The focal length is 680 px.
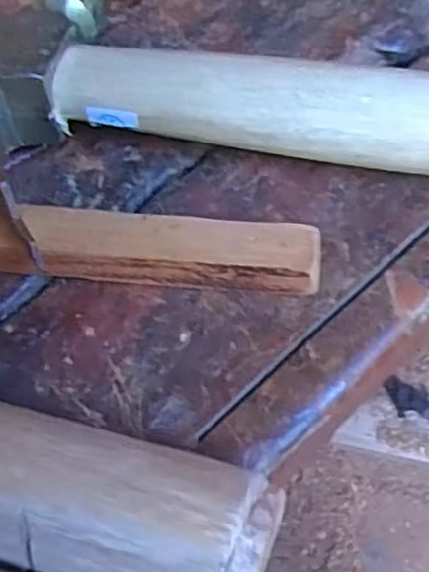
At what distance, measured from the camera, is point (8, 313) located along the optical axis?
222mm

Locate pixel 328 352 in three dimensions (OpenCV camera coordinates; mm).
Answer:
(34, 20, 202)

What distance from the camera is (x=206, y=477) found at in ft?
0.550

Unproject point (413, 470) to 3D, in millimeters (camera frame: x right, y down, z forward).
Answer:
(318, 295, 1077)

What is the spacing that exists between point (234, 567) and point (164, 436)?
48 millimetres

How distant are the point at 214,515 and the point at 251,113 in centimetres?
12.1

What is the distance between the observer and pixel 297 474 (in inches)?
41.91

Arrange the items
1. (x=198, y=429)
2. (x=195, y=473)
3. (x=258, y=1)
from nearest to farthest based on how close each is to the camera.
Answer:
1. (x=195, y=473)
2. (x=198, y=429)
3. (x=258, y=1)

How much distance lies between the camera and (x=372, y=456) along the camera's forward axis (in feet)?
3.559

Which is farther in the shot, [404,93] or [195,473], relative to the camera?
[404,93]

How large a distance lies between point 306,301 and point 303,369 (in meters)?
0.022

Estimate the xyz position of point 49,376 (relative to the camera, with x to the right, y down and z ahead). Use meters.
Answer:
(-0.049, 0.027, 0.209)

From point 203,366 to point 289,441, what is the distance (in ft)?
0.110

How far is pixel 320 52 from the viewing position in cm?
26.3

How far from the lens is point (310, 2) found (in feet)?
0.910

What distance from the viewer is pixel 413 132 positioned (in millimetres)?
207

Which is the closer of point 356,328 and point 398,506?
point 356,328

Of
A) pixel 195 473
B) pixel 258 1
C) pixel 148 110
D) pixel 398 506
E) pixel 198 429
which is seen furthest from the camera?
pixel 398 506

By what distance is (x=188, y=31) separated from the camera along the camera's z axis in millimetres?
276

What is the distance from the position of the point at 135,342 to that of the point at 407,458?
93.7 cm

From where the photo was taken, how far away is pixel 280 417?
0.195 meters

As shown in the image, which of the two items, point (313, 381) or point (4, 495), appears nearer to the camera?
point (4, 495)

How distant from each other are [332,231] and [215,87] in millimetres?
59
